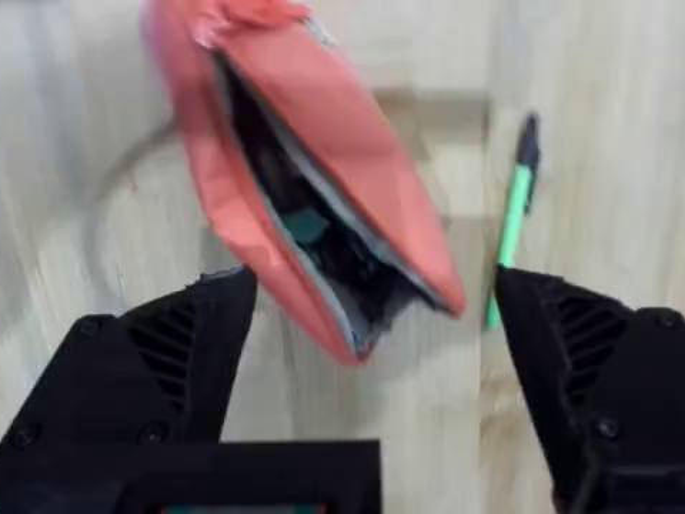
The depth gap between point (326, 314) and the farther point (74, 203) is 2.3 in.
In the real scene, point (326, 314) and point (357, 159) are separated by 3.0 in, point to point.
The distance from point (257, 194) to point (113, 240) is 5.2 in.
By my estimate, point (304, 190) is 11.3 in from the camera.
The z-distance from the camera to point (357, 159) is 9.6 in.
Point (308, 331) is at a depth of 10.4 in.
